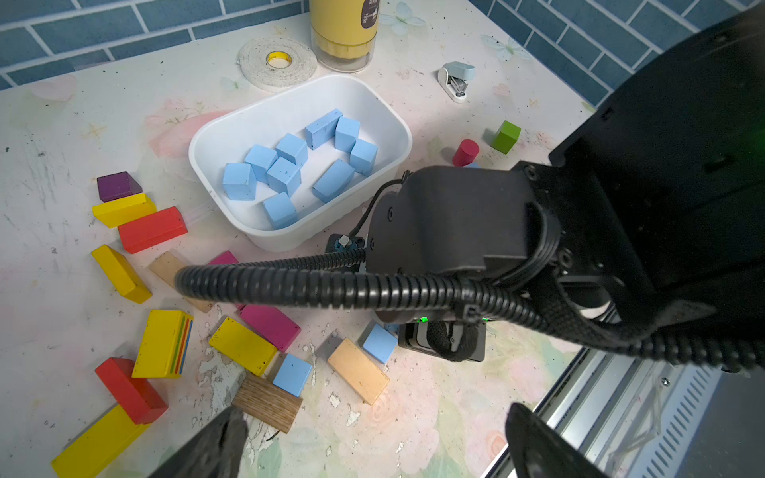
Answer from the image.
What distance is the striped brown block @ (266, 403) from the robot's fingertips?
=> approx. 8.0in
Left or right: where is the magenta block @ (269, 327) relative to the jaws?
=> left
side-to-side offset of the yellow block @ (242, 345) from fingertips
=> left by 5.2in
The yellow block @ (242, 345): how far in front of the fingers, along the direction the hand points?
=> approx. 5.5in
